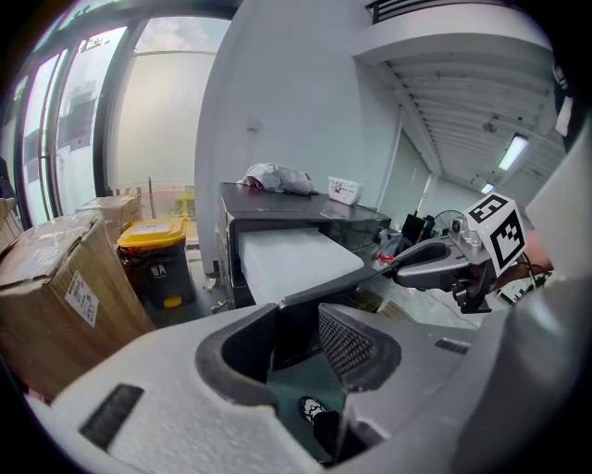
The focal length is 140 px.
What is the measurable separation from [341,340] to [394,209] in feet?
10.943

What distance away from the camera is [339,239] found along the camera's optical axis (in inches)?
12.89

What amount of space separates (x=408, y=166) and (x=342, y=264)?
350.1 centimetres

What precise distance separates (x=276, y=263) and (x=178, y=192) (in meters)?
1.337

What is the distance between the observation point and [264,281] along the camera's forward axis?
0.467 ft

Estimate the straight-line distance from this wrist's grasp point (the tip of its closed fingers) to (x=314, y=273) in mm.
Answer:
48

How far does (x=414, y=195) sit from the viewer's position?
10.094 ft

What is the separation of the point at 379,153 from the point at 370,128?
0.407 m

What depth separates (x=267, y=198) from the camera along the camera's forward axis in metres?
0.368

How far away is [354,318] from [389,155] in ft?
8.294

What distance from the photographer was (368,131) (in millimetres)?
1335

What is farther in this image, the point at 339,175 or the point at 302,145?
the point at 339,175

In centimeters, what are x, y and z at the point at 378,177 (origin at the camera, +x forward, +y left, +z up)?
(178.4, -123.3, 85.2)

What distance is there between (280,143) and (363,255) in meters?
1.019

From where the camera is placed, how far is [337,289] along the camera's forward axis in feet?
0.401

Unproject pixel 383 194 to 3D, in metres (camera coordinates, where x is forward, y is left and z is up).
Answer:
(1.929, -1.388, 0.632)

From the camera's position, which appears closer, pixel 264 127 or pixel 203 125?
pixel 203 125

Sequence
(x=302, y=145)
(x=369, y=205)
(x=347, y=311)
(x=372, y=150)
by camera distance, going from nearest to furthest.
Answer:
(x=347, y=311) → (x=302, y=145) → (x=372, y=150) → (x=369, y=205)

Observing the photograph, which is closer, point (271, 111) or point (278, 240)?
point (278, 240)

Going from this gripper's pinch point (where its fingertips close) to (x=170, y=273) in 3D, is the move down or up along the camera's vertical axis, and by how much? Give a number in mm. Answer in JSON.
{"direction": "down", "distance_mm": 171}

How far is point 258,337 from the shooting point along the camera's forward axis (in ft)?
0.274

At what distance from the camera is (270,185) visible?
0.474m

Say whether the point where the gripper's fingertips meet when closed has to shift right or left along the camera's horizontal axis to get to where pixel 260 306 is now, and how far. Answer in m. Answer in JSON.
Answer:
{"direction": "left", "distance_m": 0.035}

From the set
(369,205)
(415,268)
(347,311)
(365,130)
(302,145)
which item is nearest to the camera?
(347,311)

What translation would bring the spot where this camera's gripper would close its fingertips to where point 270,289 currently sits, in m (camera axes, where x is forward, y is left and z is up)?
(0.023, 0.033, -0.001)

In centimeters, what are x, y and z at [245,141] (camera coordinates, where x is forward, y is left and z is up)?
(85.3, 35.3, 67.2)

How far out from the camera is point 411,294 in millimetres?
1669
